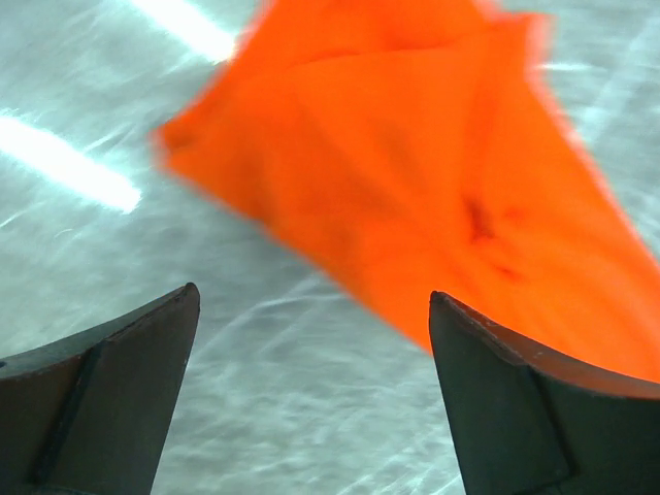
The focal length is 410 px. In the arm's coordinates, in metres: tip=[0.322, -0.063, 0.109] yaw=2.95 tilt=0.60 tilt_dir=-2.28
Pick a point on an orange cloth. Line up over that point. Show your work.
Orange cloth: pixel (386, 133)
Going straight down, the gripper lands at: (270, 229)
Gap right in the picture ≈ 0.072 m
Gap up in the picture ≈ 0.050 m
Picture right, in the arm's axes = (cos(yaw), sin(yaw)) = (cos(2.95), sin(2.95)) = (-0.982, 0.190)
Picture up, in the arm's axes = (-sin(yaw), cos(yaw)) = (-0.190, -0.982)
Move = gap right × picture right + gap up × picture up = 0.072 × (-0.982, 0.190) + 0.050 × (-0.190, -0.982) = (-0.080, -0.035) m
New position = tip + move = (0.322, -0.063) + (-0.080, -0.035) = (0.242, -0.098) m
Length of the move = √((-0.080)² + (-0.035)²) = 0.087 m
Already lined up (within 0.02 m)? 0.087 ≥ 0.02, so no
